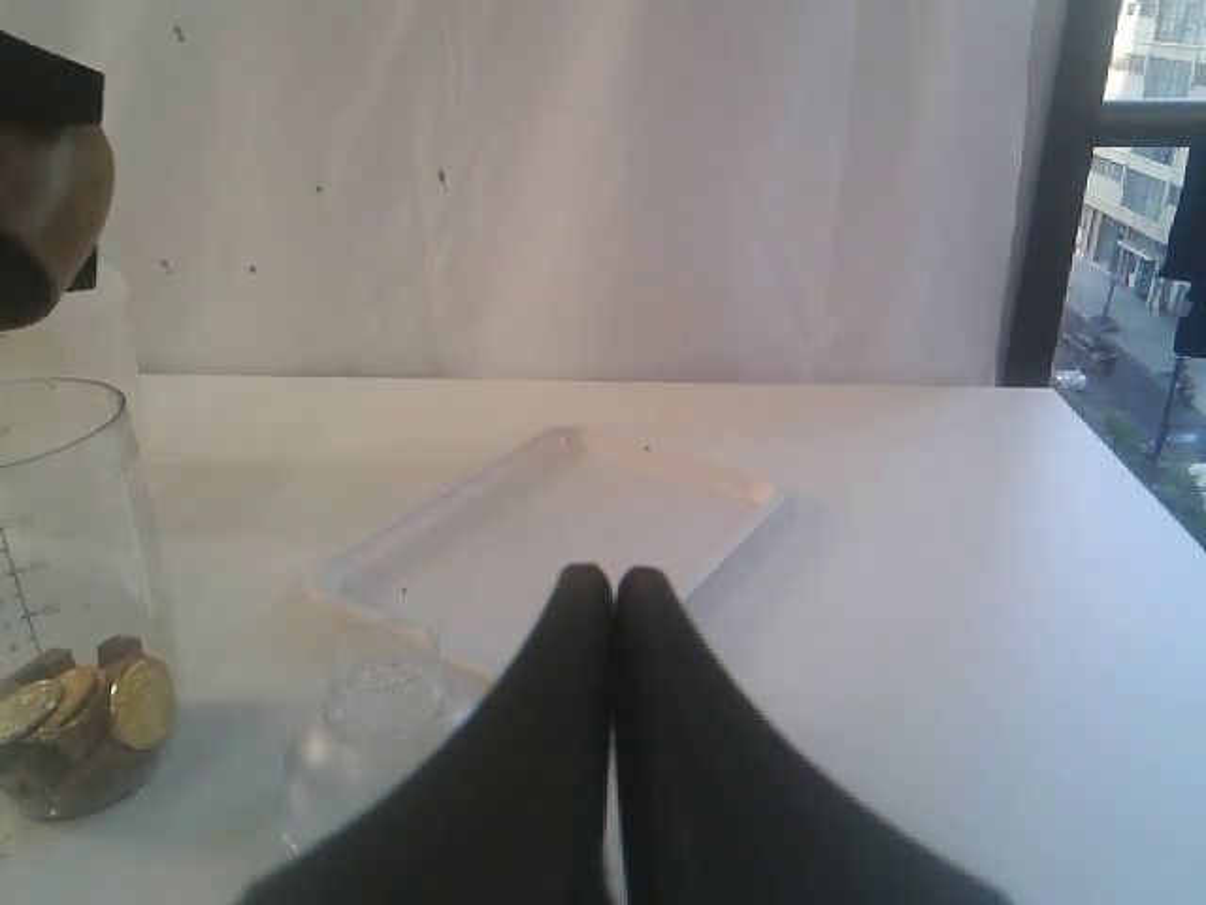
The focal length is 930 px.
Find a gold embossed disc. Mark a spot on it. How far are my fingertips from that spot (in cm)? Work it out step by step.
Where the fingertips would meet: at (612, 673), depth ≈ 12.0 cm
Gold embossed disc: at (140, 698), depth ≈ 35.8 cm
Ahead = object depth − fingertip depth = 35.8 − 12.0 = 23.8 cm
Right of the fingertips ≈ -17.7 cm
Down from the fingertips ≈ 7.6 cm
Straight-line distance = √(ahead² + right² + down²) = √(23.8² + (-17.7)² + 7.6²) = 30.6 cm
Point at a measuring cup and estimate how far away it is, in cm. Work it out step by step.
Pixel: (85, 608)
Edge pixels: (87, 381), (87, 811)
Size in the image = 811 − 381 = 430 px
Actual size ≈ 16.4 cm
Distance = focal length × actual size / size in the image = 930 × 16.4 / 430 = 35.5 cm
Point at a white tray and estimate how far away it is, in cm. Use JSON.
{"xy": [466, 566], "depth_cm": 50.9}
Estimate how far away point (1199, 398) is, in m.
2.181
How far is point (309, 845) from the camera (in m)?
0.333
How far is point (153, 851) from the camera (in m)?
0.342
